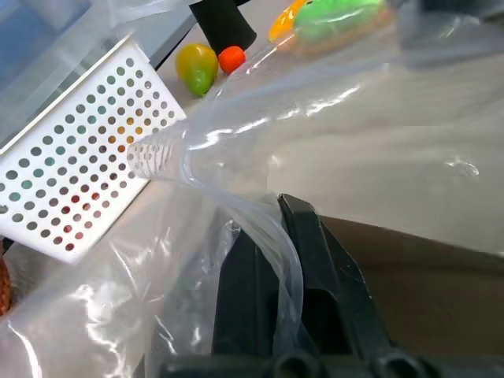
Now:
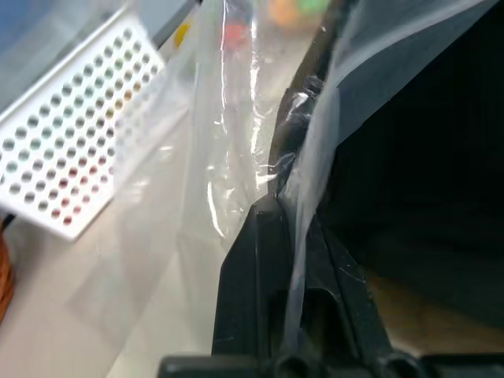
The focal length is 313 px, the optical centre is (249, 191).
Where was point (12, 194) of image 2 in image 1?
[15, 223]
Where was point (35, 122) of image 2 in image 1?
[37, 153]
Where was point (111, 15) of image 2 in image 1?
[114, 45]
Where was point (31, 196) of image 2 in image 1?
[34, 225]
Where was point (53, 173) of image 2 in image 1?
[55, 202]
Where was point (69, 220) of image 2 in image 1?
[72, 245]
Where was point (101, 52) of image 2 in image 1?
[103, 81]
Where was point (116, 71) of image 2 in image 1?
[118, 98]
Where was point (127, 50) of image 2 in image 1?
[129, 78]
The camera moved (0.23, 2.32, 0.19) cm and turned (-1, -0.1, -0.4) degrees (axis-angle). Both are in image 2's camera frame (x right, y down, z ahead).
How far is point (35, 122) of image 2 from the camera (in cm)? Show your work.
In image 1: (37, 153)
Lens distortion: small
With the camera's turn undone = (37, 153) rotated by (1, 0.1, 0.4) degrees = (38, 146)
Shift in y = 146 − 122 = 24 px
Pixels from centre = 146 − 191 = -45 px
Depth = (focal length × move down − pixels from centre × move ahead) ÷ shift = (313 × 2.32 − (-45) × 0.19) ÷ 24 = (726.16 − (-8.55)) ÷ 24 = 734.71 ÷ 24 = 30.6 cm
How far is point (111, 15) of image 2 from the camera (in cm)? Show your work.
In image 1: (114, 45)
Lens distortion: small
With the camera's turn undone = (114, 45) rotated by (1, 0.1, 0.4) degrees = (115, 37)
Shift in y = 37 − 15 = 22 px
Pixels from centre = 37 − 191 = -154 px
Depth = (focal length × move down − pixels from centre × move ahead) ÷ shift = (313 × 2.32 − (-154) × 0.19) ÷ 22 = (726.16 − (-29.26)) ÷ 22 = 755.42 ÷ 22 = 34.3 cm
